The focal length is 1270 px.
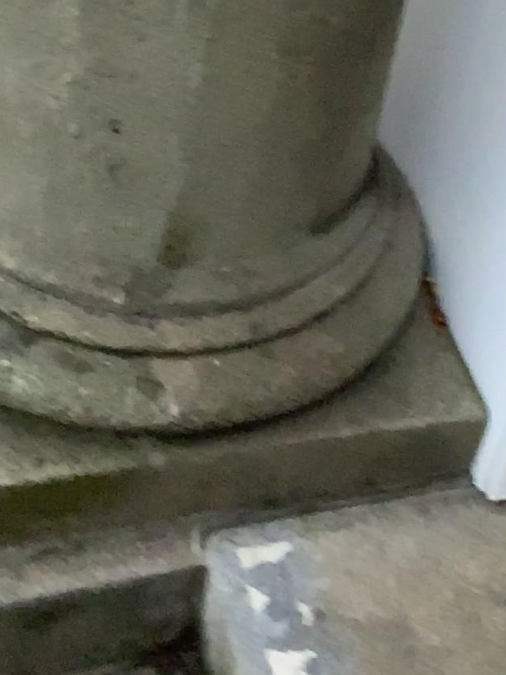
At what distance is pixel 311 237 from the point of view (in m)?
1.14

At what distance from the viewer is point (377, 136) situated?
140 centimetres

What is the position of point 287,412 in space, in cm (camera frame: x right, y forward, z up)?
(3, 120, -7)

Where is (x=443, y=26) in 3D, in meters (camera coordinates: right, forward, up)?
(0.19, 1.25, 0.31)

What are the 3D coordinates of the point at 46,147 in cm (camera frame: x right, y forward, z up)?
(-17, 103, 15)

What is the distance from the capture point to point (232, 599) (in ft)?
3.90

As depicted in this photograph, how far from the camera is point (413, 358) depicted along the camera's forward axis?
1.26m

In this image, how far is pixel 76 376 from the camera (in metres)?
1.12

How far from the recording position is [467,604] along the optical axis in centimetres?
121

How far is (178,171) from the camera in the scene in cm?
101

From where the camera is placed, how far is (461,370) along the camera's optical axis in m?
1.26

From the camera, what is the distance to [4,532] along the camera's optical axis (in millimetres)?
1199
